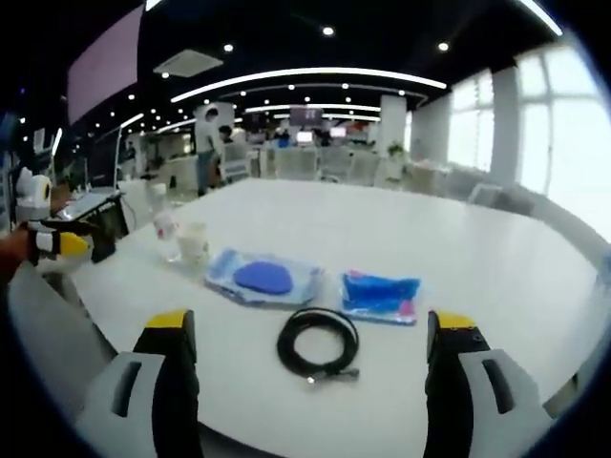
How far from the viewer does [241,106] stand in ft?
16.19

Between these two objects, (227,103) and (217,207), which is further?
(227,103)

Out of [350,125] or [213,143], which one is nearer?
[213,143]

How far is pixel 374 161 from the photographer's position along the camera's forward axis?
2199mm

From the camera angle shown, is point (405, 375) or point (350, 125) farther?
point (350, 125)

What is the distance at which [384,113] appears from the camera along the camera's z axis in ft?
15.37

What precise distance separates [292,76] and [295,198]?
4.76m

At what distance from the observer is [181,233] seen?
356mm

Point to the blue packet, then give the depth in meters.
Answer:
(380, 294), 0.305 meters

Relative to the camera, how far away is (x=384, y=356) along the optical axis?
0.21 m

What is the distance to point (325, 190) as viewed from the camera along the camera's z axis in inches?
40.31

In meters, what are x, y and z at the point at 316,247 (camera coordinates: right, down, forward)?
(0.017, 0.054, 0.487)

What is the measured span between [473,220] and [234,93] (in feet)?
19.56

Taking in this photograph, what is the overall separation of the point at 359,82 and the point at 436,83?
2.01 meters

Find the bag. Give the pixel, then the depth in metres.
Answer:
(264, 278), 0.353 metres

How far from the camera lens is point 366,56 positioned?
2797 millimetres

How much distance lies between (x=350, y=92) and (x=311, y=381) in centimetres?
614.4

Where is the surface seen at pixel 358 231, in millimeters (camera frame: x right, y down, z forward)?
(142, 17, 573)

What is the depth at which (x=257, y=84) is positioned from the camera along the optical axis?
165.88 inches

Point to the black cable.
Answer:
(318, 345)
